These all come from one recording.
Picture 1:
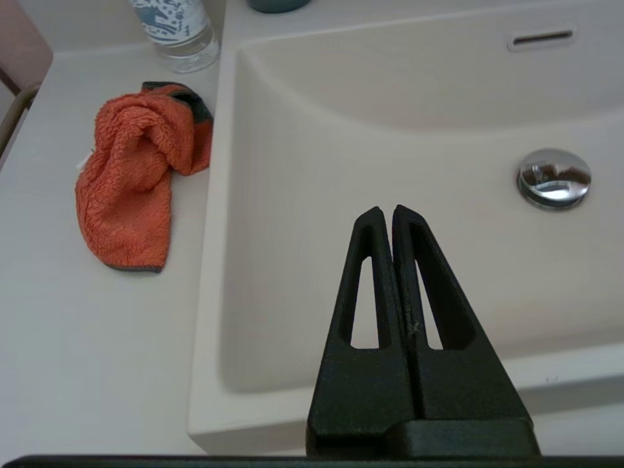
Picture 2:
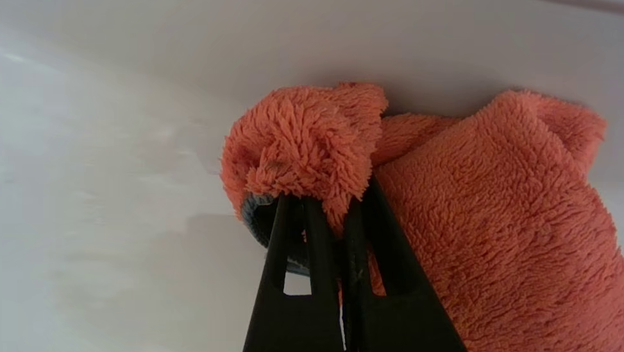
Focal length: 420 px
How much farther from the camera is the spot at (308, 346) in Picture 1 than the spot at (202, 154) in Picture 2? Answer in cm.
11.9 centimetres
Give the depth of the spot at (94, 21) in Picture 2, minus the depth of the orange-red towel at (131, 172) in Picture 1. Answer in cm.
-17.5 centimetres
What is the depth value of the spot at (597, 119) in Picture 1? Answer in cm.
40.4 centimetres
